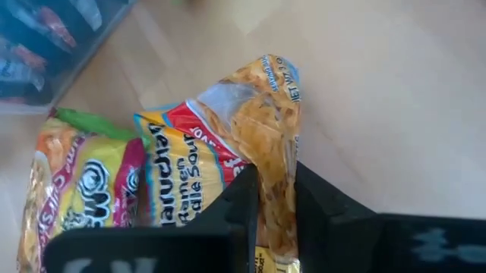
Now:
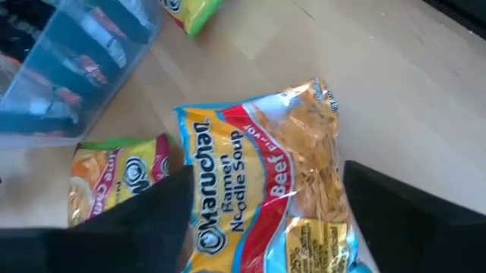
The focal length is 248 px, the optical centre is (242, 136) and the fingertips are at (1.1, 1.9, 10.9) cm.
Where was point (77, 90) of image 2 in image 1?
[39, 51]
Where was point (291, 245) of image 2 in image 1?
out of view
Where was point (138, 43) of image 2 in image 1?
[116, 2]
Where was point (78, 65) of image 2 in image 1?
[39, 20]
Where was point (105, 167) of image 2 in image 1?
[67, 154]
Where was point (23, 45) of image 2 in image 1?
out of view
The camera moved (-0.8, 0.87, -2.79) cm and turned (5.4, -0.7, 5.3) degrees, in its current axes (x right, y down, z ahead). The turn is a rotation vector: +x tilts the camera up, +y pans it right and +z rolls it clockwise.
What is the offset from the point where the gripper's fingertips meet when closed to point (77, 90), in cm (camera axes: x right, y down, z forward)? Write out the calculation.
In image 1: (39, 51)
Lens distortion: small
With the camera's turn undone = (39, 51) rotated by (-5.4, 0.7, -5.3) degrees = (43, 95)
Parallax in x = 43 - 77 = -34 px
Pixels from centre = 43 - 242 = -199 px
Depth = (focal length * move right - pixels from centre * move ahead) / parallax = (248 * (-0.8) - (-199) * (-2.79)) / (-34) = (-198.4 - 555.21) / (-34) = -753.61 / (-34) = 22.2 cm
Right of the camera ≈ -15.0 cm
Down from the camera ≈ -4.1 cm
From the fingertips = (right, down, depth) - fingertips = (-15.0, -4.1, 22.2) - (1.1, 1.9, 10.9) = (-16.1, -6.0, 11.3) cm
Is that point where the fingertips would close? no
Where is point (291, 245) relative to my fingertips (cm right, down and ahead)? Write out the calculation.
In image 1: out of view, so can't triangulate
Depth by eye ≈ 12.4 cm
Right of the camera = (x - centre x) * depth / focal length = (291 - 242) * 12.4 / 248 = 2.5 cm
Down from the camera = (y - centre y) * depth / focal length = (245 - 136) * 12.4 / 248 = 5.5 cm
From the fingertips = (right, down, depth) - fingertips = (2.5, 5.5, 12.4) - (1.1, 1.9, 10.9) = (1.4, 3.6, 1.5) cm
Is that point where the fingertips would close? no
